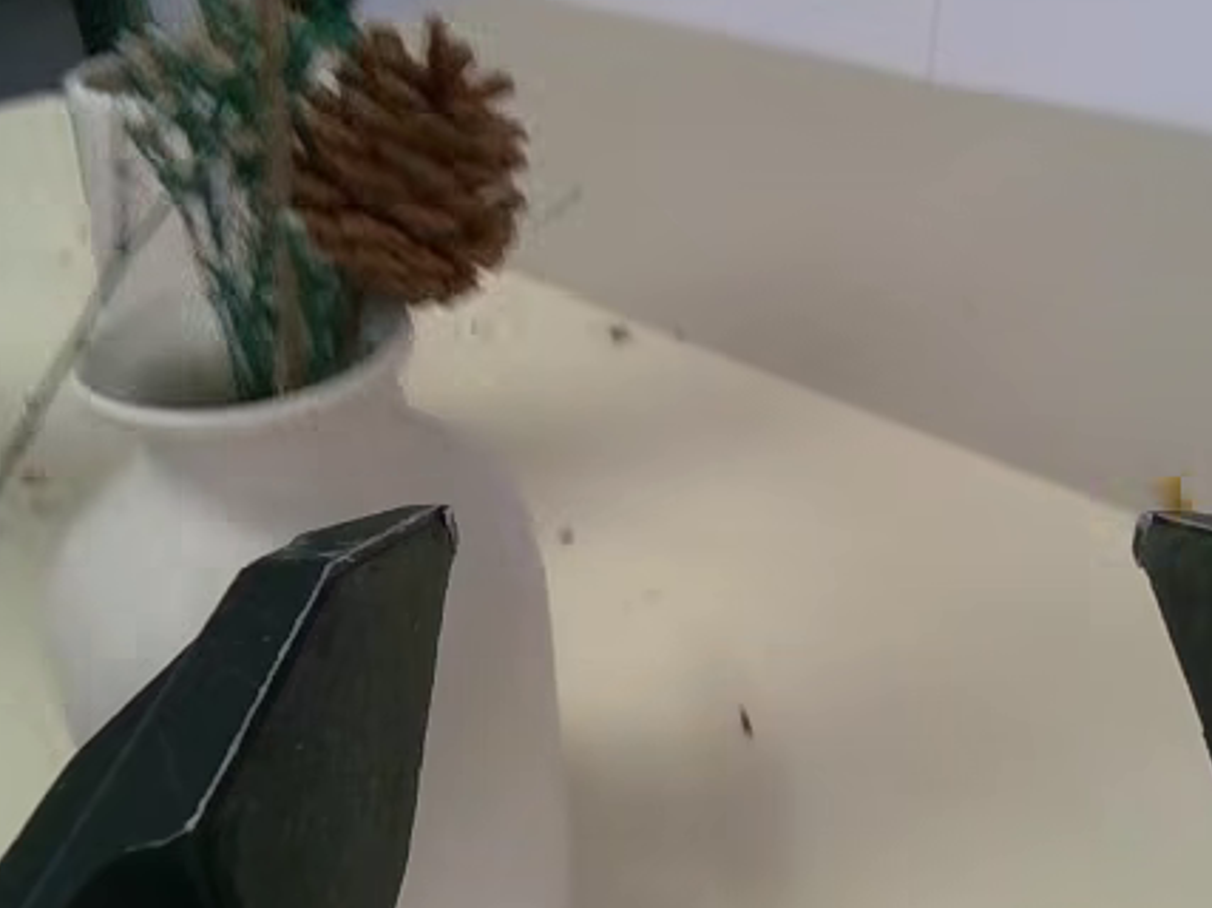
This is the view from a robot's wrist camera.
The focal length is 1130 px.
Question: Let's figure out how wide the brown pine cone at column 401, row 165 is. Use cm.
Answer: 3.4 cm

